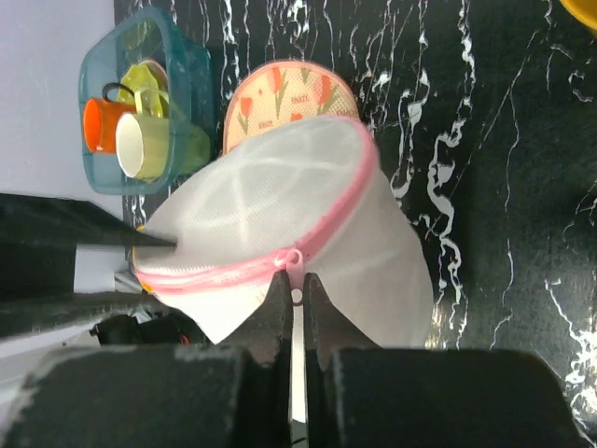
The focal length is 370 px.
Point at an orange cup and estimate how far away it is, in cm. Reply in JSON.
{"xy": [103, 112], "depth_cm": 56.1}
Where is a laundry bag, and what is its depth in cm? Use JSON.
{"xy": [299, 201], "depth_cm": 18.1}
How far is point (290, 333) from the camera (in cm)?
8.3
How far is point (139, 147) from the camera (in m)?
0.47
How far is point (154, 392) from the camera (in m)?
0.03
